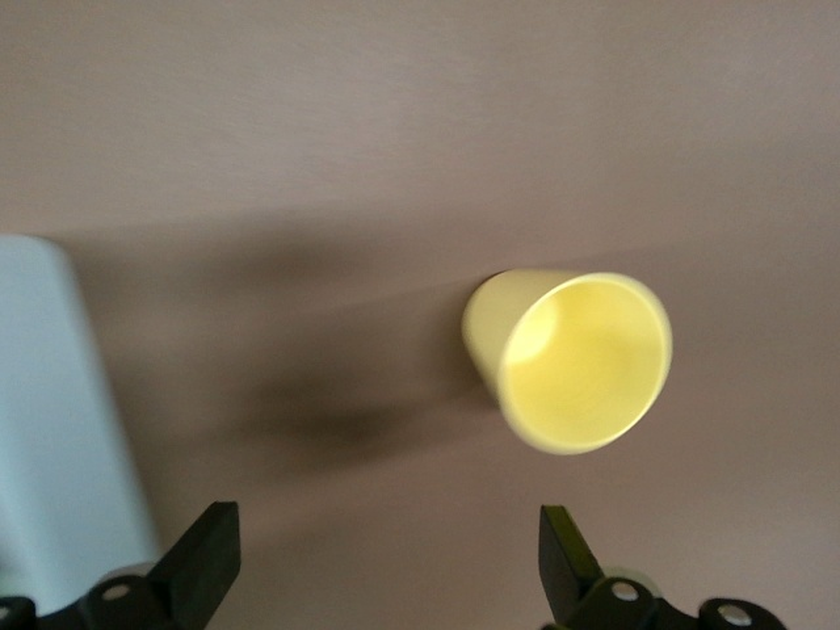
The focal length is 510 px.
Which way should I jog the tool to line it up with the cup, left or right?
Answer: right
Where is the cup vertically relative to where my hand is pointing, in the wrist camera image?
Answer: up: 3.6 centimetres
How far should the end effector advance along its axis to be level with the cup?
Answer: 12.2 centimetres
